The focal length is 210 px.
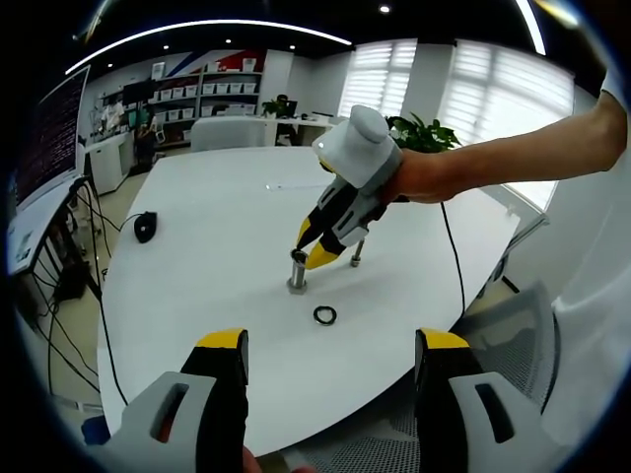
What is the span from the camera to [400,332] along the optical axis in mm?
292

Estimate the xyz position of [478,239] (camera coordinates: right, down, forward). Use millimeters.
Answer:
(571, -5, 635)

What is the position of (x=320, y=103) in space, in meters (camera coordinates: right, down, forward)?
(-0.142, -3.387, 4.343)

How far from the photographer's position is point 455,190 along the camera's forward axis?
20.3 centimetres

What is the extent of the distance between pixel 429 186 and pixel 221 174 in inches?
27.63

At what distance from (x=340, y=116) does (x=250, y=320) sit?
460.7 cm

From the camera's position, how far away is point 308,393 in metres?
0.199

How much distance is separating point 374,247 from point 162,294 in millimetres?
436

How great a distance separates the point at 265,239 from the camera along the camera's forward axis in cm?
41.6

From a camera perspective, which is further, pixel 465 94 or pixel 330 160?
pixel 465 94

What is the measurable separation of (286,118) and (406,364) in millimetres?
3485

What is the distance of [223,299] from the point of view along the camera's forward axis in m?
0.282

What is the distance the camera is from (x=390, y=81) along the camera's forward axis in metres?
2.690

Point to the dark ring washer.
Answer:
[323, 315]

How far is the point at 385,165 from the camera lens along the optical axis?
19.4 centimetres

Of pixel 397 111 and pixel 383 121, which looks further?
pixel 397 111

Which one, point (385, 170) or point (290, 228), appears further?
point (290, 228)

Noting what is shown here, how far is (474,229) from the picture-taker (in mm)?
711
